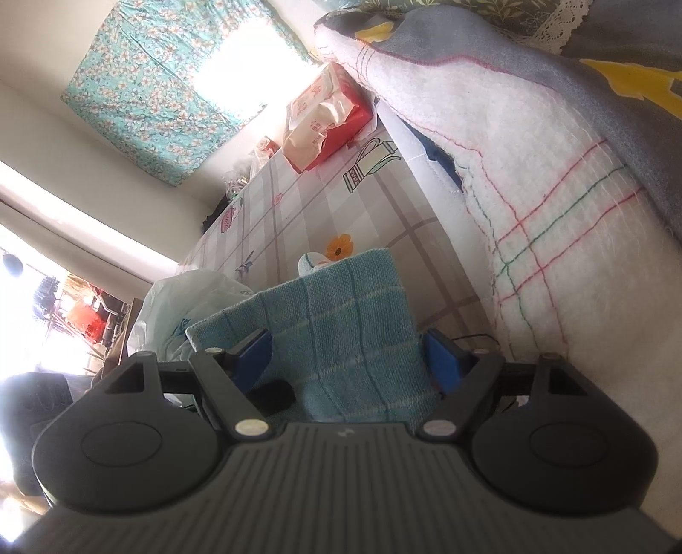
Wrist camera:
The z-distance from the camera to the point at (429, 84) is 0.181 meters.
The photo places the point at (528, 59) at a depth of 0.093 meters.
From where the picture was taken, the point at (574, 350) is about 0.086 meters away.
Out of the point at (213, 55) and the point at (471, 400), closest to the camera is the point at (471, 400).
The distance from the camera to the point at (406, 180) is 0.265 meters.
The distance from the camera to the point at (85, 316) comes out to 1.690 meters.
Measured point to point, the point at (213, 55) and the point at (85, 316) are 1.931 meters apart.
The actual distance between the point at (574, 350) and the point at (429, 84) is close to 0.175 meters.
